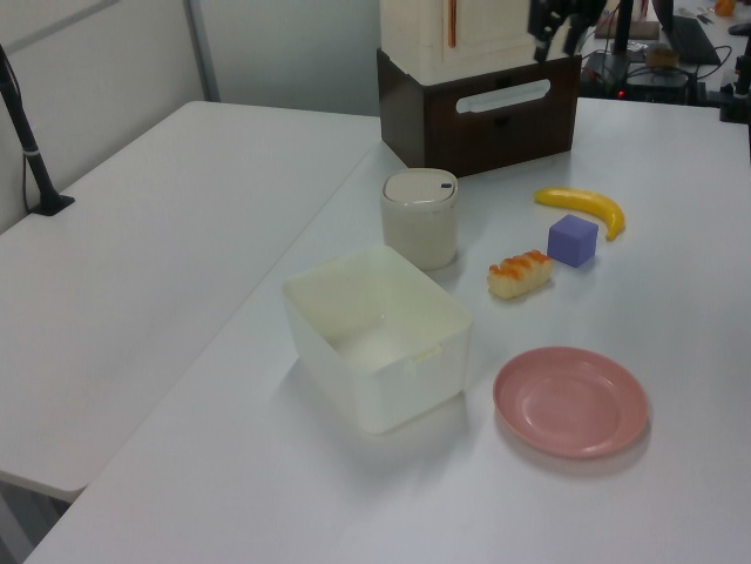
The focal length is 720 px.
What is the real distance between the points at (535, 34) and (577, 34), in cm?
8.6
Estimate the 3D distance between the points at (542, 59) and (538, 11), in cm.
8.6
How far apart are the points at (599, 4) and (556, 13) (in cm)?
7.9
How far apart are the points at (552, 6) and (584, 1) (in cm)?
4.6
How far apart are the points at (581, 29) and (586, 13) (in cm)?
3.1
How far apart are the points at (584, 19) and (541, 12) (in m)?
0.093
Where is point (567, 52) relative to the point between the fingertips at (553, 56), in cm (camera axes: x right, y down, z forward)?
2.4, -1.0, 0.9
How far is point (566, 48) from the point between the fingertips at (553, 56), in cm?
2.9
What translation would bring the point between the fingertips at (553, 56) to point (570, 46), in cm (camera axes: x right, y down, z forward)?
2.7, -1.6, 0.0
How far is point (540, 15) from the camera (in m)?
1.005
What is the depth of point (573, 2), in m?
1.011
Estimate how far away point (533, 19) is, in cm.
102.2
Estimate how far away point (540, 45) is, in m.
1.058
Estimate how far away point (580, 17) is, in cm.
105.2
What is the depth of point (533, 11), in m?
1.014
